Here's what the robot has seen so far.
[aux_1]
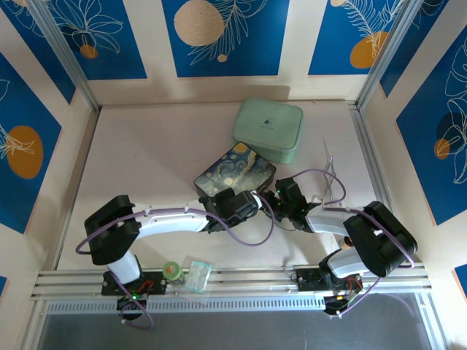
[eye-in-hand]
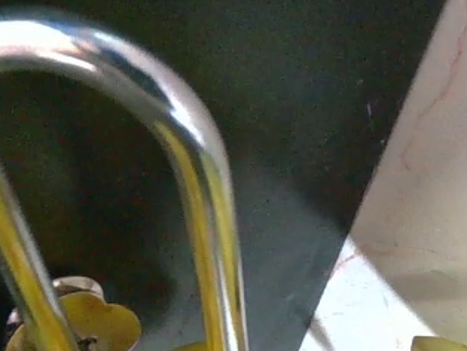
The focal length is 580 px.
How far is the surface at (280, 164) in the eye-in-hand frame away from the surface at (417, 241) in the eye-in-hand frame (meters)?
roughly 0.027 meters

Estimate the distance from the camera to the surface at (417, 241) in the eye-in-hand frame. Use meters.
roughly 0.097 meters

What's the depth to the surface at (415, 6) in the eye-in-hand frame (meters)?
roughly 0.083 meters

